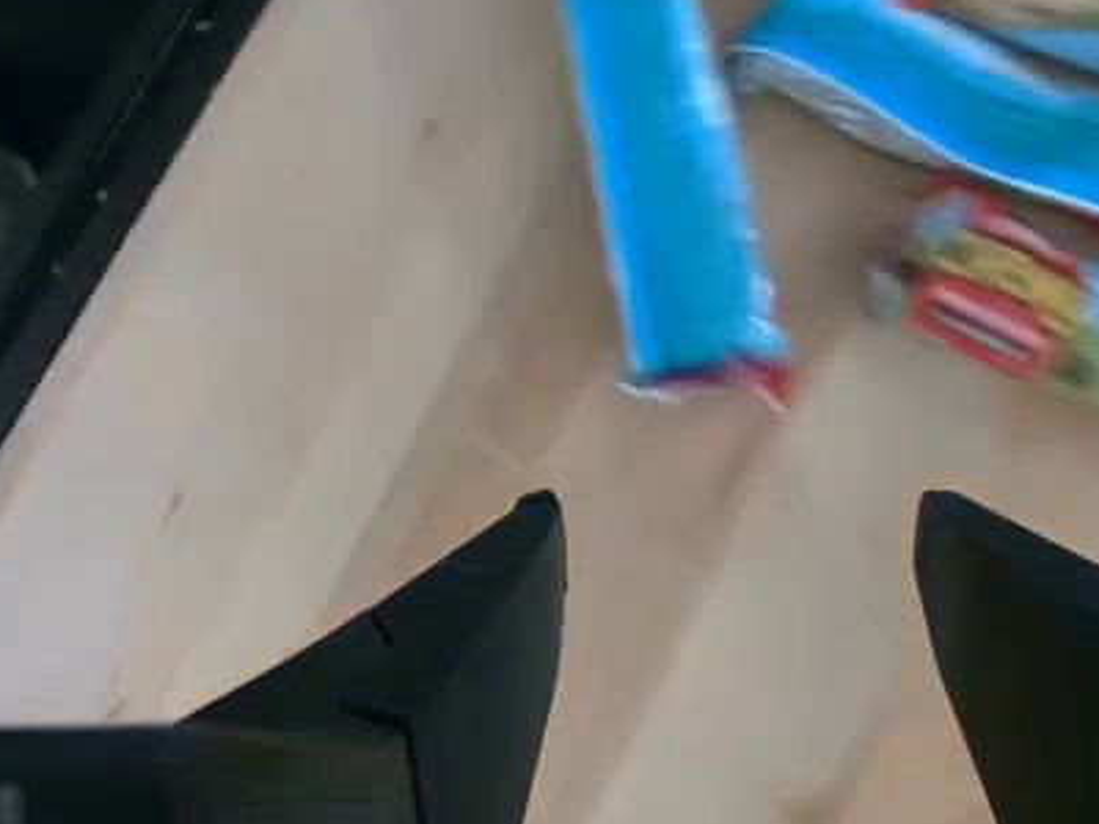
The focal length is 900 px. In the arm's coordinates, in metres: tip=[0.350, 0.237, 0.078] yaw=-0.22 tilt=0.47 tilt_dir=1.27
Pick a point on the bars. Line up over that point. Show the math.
Bars: at (698, 290)
Where the gripper would land: (708, 514)
Offset right in the picture: about -0.004 m
Offset up in the picture: about 0.044 m
Picture right, in the arm's axes = (cos(yaw), sin(yaw)) = (cos(-0.22), sin(-0.22)) = (0.976, -0.218)
Picture up, in the arm's axes = (-sin(yaw), cos(yaw)) = (0.218, 0.976)
Move = offset right * picture right + offset up * picture up = -0.004 * (0.976, -0.218) + 0.044 * (0.218, 0.976) = (0.006, 0.044) m
Target = tip + move = (0.350, 0.237) + (0.006, 0.044) = (0.356, 0.281) m
Distance to move = sqrt(0.006^2 + 0.044^2) = 0.044 m
Lined up to begin with (within 0.02 m)? 0.044 >= 0.02, so no
